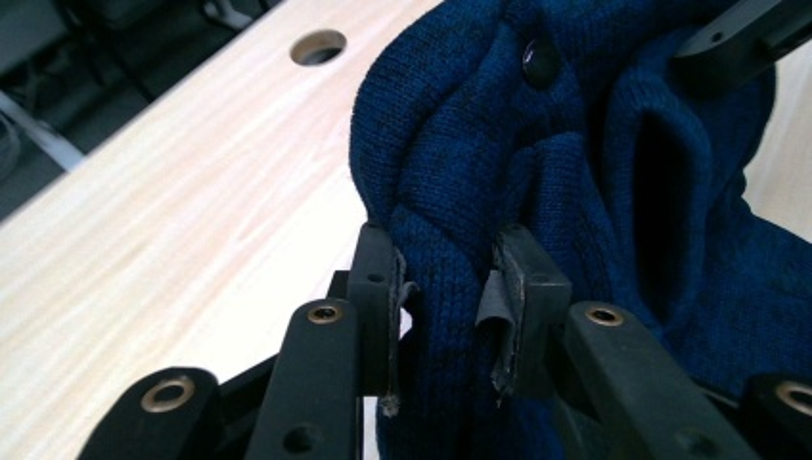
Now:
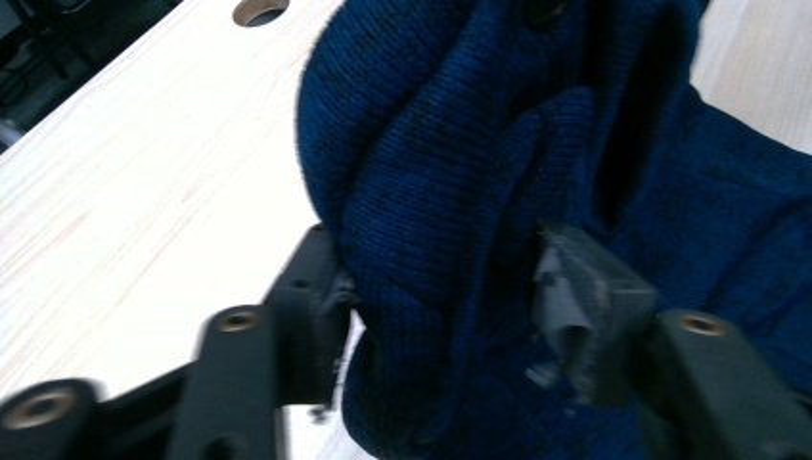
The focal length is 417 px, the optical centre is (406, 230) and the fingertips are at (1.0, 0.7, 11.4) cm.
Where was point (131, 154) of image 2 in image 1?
[189, 186]
